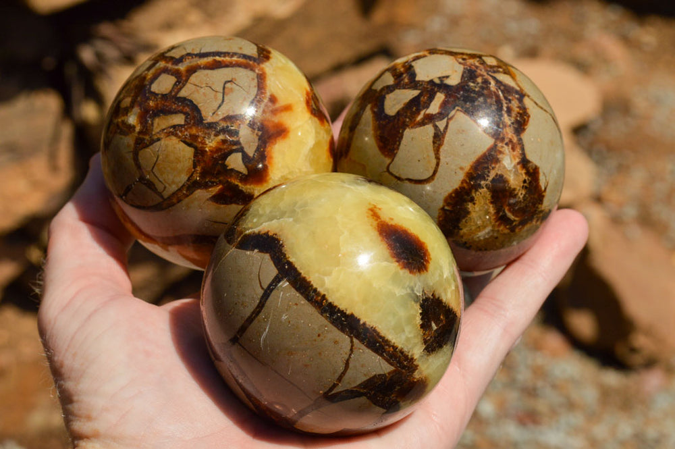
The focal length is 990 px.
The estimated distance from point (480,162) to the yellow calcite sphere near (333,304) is 2.3 inches.
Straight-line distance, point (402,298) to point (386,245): 0.5 inches.
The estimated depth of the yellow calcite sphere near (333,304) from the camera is 9.2 inches.
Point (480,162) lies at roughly 10.3 inches from the camera.
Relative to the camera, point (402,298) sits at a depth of 9.3 inches.
